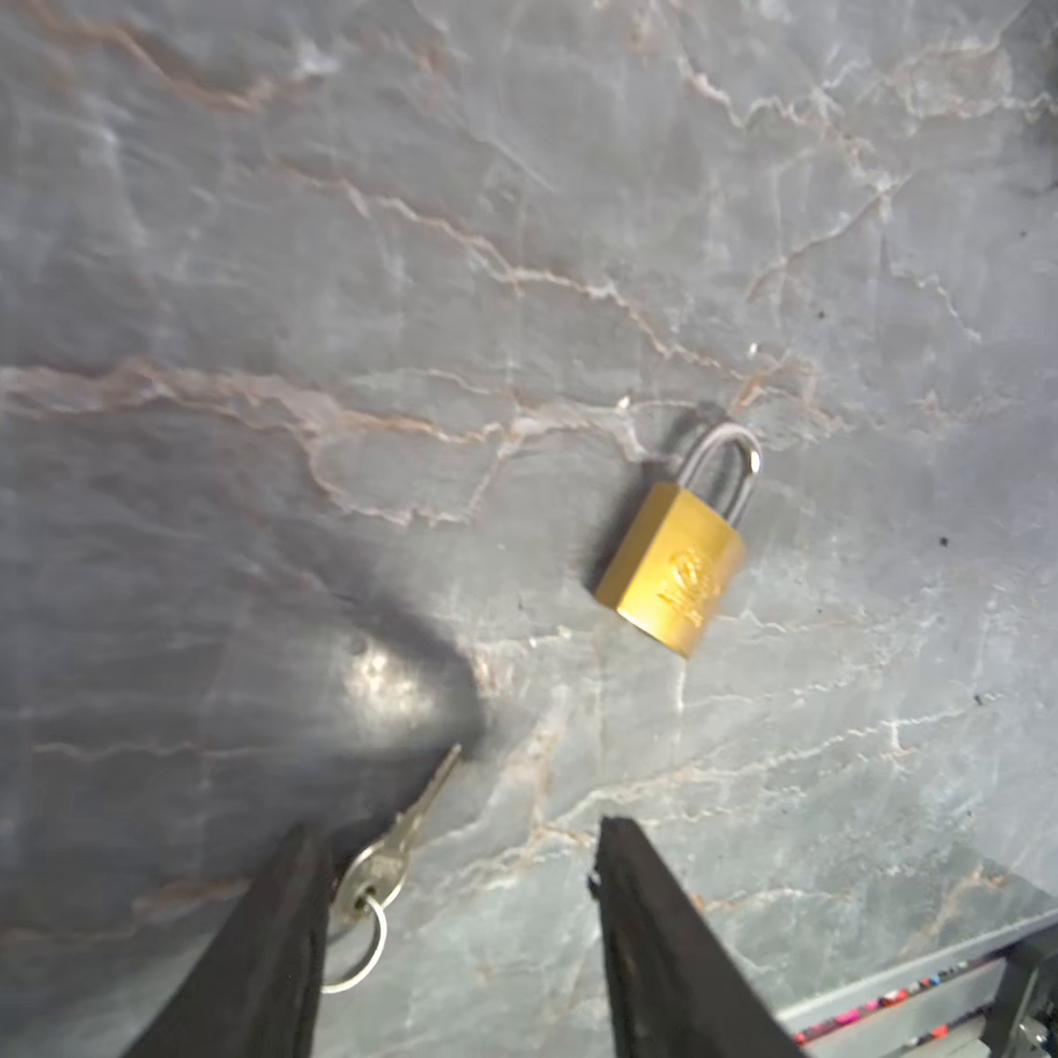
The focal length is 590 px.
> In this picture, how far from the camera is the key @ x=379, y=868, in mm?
Its depth is about 106 mm.
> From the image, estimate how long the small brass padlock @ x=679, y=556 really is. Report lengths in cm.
4.6 cm, roughly.
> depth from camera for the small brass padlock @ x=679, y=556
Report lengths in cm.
10.8 cm.
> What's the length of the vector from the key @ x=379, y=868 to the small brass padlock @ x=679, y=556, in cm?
Roughly 7.5 cm.
